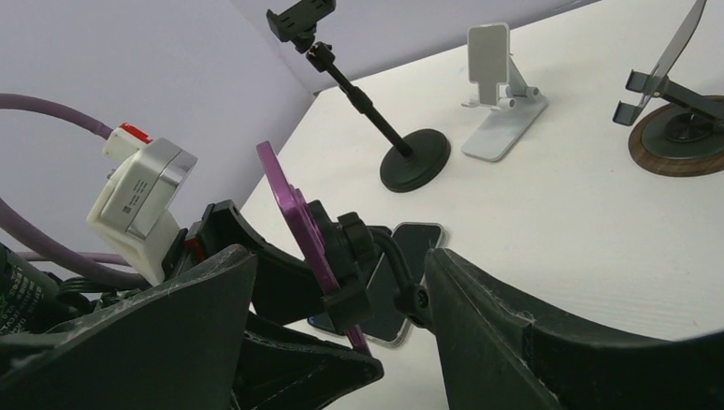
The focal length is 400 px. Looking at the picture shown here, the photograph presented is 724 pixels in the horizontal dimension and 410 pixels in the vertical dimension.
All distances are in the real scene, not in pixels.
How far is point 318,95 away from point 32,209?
0.65 m

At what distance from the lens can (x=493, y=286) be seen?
103 mm

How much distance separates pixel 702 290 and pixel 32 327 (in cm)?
42.1

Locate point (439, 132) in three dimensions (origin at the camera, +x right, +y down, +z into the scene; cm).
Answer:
(11.1, -10.5, 58.8)

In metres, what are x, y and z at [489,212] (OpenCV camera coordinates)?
(0.143, 0.009, 0.459)

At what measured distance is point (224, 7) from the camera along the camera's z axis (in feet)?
3.01

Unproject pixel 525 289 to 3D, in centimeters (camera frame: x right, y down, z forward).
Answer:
(15.1, 7.8, 37.8)

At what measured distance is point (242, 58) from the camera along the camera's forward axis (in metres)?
0.95

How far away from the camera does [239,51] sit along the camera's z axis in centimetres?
94.8

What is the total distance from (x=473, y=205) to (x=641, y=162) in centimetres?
16.7

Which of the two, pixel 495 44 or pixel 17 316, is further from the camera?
pixel 495 44

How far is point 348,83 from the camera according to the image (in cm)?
50.9

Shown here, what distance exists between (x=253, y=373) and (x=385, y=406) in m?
0.23

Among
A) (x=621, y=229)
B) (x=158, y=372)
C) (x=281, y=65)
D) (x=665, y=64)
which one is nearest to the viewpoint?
(x=158, y=372)

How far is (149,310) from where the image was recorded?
3.13 inches

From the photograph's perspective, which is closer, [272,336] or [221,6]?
[272,336]

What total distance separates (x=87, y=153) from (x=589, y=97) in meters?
0.82

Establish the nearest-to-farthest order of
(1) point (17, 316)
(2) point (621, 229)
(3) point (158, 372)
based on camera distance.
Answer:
(3) point (158, 372) < (1) point (17, 316) < (2) point (621, 229)

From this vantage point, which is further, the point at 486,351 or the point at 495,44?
the point at 495,44

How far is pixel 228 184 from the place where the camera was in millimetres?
931

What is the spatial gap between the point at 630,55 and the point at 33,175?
0.92m

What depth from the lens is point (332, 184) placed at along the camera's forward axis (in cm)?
70.9

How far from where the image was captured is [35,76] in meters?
0.68
